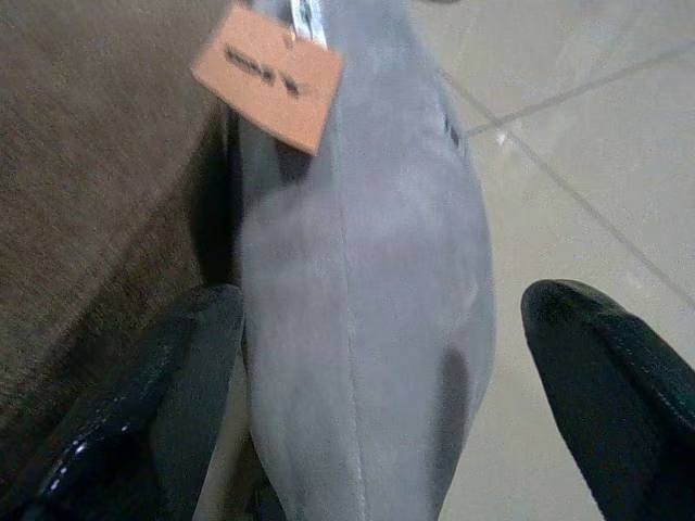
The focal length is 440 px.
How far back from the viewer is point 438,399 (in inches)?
5.05

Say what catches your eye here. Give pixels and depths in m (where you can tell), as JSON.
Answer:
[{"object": "brown sofa", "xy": [98, 174]}, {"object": "grey pillow", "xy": [369, 304], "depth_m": 0.124}]

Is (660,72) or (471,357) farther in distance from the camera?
(660,72)

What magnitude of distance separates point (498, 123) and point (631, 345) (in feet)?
2.500

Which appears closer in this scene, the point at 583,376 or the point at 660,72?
the point at 583,376

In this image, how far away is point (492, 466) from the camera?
17.20 inches

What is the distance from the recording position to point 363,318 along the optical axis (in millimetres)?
122

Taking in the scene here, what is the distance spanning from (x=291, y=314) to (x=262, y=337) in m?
0.015

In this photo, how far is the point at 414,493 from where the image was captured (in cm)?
12.3

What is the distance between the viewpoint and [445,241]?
144mm

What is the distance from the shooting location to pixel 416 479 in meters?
0.123

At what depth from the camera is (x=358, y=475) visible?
0.375ft

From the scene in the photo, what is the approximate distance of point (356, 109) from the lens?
0.461 ft

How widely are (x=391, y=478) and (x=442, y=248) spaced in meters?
0.069

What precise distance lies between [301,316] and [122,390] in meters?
0.069

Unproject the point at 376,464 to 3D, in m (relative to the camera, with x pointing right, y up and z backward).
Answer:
(0.007, -0.053, -0.116)

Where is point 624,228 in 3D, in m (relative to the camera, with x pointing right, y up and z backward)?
(0.412, 0.046, -0.667)

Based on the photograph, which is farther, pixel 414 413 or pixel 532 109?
pixel 532 109
